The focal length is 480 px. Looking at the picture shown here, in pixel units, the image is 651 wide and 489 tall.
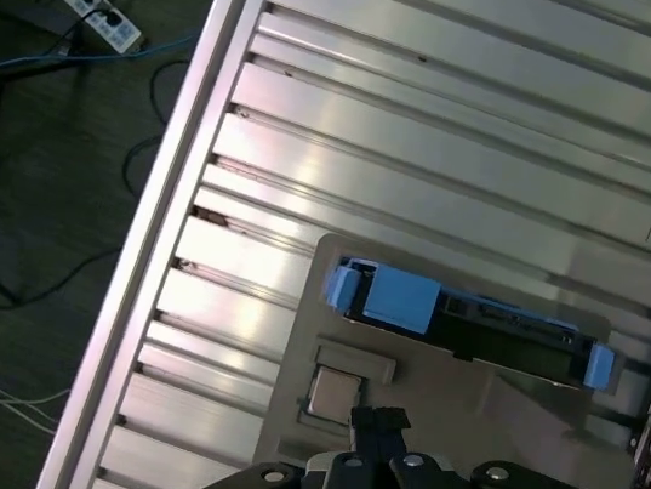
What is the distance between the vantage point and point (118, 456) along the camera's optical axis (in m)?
0.348

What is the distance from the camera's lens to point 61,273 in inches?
47.01

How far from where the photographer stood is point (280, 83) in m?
0.355

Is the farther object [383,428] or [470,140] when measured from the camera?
[470,140]

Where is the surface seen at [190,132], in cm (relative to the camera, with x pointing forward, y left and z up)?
(35.9, 9.9, 8.3)

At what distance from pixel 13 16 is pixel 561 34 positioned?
1.298 meters

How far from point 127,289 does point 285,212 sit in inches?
4.96

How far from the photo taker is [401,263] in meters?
0.341

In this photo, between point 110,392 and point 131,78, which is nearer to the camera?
point 110,392

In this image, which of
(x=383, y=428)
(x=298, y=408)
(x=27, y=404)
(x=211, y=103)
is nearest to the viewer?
(x=383, y=428)

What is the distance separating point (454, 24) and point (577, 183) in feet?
0.488

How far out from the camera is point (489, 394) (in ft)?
1.086

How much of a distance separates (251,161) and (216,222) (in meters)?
0.051

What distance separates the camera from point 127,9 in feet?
4.008

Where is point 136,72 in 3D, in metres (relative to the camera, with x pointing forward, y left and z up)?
(1.210, 0.471, 0.429)

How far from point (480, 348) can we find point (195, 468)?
25.0 cm

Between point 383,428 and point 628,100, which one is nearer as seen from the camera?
point 383,428

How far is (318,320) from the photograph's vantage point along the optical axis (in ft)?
1.107

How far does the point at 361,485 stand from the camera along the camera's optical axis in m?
0.101

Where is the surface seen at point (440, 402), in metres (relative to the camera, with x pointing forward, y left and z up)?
(0.333, -0.081, -0.110)

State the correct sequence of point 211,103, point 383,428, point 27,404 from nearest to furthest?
point 383,428
point 211,103
point 27,404

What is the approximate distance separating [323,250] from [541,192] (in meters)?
0.165

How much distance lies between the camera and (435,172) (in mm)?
349
